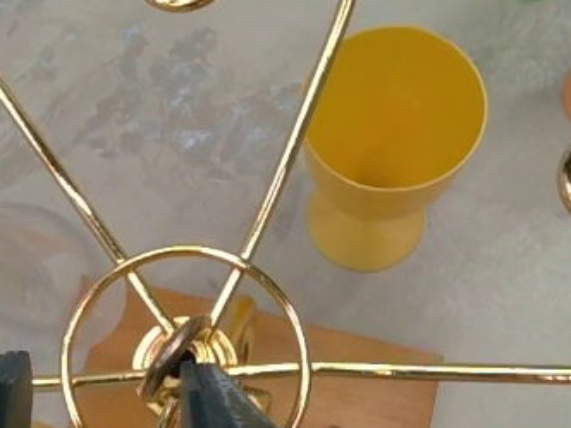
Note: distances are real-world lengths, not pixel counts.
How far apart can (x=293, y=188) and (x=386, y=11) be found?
5.88 inches

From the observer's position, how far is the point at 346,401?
454mm

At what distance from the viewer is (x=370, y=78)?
1.278 feet

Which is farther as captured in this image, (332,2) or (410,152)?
(332,2)

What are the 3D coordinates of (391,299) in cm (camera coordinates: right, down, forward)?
(6.5, 5.5, 49.3)

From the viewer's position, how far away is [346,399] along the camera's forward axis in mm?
454

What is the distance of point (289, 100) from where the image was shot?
536 millimetres

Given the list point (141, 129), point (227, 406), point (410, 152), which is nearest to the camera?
point (227, 406)

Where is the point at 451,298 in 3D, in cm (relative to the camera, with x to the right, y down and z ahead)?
(10.2, 5.4, 49.3)

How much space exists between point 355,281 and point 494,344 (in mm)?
91

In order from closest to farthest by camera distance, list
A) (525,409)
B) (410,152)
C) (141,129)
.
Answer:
(410,152), (525,409), (141,129)

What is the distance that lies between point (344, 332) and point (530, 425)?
12.1 cm

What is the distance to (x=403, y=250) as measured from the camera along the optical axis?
0.498 meters

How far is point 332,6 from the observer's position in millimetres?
559

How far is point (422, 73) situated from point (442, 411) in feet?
0.693

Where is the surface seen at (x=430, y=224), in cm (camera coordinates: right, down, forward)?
(9.1, 0.7, 50.8)

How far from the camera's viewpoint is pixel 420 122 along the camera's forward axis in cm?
40.4

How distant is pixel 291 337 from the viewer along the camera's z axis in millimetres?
465

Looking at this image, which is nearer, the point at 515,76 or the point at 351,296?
the point at 351,296

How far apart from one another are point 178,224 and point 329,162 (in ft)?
0.460

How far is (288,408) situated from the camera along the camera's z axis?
0.455 m

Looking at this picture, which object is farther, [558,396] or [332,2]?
[332,2]

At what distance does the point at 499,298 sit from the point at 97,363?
25.8 cm
